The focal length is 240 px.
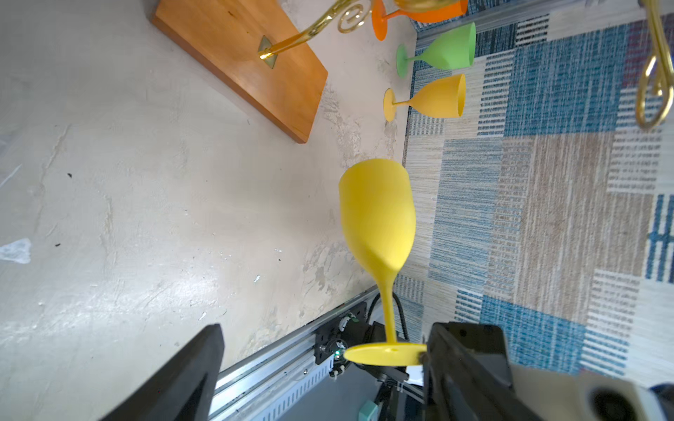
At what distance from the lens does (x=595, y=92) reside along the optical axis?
20.58 inches

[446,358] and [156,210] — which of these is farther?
[156,210]

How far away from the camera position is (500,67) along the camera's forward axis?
0.634 meters

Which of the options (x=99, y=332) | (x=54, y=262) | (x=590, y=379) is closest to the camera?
(x=590, y=379)

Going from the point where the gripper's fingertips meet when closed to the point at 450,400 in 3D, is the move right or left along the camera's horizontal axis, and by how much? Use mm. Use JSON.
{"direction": "right", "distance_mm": 46}

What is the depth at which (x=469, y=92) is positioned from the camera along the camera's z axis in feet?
2.226

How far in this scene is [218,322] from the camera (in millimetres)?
306

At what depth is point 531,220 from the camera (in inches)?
22.89

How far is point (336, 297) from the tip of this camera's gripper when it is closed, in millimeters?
448

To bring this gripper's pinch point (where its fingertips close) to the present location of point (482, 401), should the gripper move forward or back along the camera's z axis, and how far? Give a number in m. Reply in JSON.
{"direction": "back", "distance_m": 0.026}

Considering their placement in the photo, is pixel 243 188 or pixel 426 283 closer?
pixel 243 188

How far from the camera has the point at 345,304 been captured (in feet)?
1.810

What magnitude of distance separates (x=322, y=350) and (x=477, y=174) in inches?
23.19

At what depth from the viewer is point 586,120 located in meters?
0.530

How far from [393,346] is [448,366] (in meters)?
0.098

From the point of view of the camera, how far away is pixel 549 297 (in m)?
0.557

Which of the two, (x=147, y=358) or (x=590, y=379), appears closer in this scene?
(x=590, y=379)

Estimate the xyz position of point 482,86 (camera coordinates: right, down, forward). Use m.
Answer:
(0.446, -0.307, 0.660)

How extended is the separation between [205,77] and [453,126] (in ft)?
2.254

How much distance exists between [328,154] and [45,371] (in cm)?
40.6

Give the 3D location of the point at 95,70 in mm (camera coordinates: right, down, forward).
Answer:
(-187, -102, 194)

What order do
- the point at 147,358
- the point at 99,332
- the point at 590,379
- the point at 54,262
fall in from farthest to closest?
1. the point at 147,358
2. the point at 99,332
3. the point at 54,262
4. the point at 590,379

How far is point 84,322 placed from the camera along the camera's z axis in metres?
0.206

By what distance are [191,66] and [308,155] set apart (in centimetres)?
20.0

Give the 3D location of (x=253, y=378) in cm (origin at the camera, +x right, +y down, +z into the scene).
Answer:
(-10.7, 25.2, 36.3)

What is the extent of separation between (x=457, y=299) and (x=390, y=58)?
64.7 centimetres

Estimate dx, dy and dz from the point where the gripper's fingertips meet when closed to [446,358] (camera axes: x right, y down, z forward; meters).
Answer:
(0.045, 0.001, -0.009)
